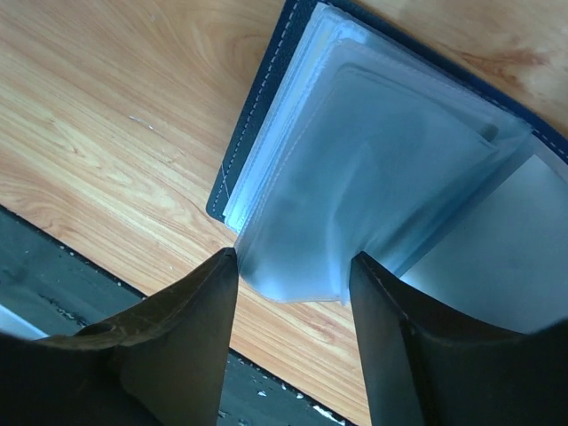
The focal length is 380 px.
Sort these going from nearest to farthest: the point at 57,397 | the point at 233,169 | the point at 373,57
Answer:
the point at 57,397
the point at 373,57
the point at 233,169

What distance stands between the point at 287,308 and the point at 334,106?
12.1 centimetres

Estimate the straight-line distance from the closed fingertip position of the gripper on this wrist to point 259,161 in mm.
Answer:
38

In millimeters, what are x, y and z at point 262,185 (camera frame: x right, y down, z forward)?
(-8, -11, 147)

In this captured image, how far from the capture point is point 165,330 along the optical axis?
0.072 m

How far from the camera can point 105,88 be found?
17.0 centimetres

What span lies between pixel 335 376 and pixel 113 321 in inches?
6.34

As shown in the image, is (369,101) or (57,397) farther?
(369,101)

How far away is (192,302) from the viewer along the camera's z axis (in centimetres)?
9.1

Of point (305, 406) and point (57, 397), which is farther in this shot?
point (305, 406)

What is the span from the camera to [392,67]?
10.3cm

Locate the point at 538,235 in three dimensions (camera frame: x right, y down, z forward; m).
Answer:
(0.080, 0.007, 0.116)

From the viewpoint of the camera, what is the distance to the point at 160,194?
0.191 metres

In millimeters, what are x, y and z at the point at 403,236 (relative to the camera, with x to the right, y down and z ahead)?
(43, 8, 134)

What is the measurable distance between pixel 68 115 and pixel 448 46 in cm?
17.2

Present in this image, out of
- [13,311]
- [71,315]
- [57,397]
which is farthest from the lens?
[13,311]

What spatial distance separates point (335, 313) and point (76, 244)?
170 millimetres

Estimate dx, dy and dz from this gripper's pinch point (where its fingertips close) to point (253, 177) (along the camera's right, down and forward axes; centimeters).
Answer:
(-1.1, -3.1, 0.3)

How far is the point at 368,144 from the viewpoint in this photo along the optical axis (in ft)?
0.376

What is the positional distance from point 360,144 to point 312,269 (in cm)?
5.0

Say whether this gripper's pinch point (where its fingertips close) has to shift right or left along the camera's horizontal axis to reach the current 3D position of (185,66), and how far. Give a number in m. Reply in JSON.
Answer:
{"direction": "left", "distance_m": 0.038}

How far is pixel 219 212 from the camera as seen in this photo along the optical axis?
17.8 centimetres

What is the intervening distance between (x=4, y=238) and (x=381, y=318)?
0.940 feet

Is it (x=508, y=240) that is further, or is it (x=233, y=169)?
(x=233, y=169)

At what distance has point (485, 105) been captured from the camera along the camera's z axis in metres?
0.106

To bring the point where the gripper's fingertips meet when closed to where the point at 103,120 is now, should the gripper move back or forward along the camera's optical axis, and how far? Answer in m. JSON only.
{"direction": "forward", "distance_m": 0.031}

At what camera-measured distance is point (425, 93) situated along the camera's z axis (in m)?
0.106
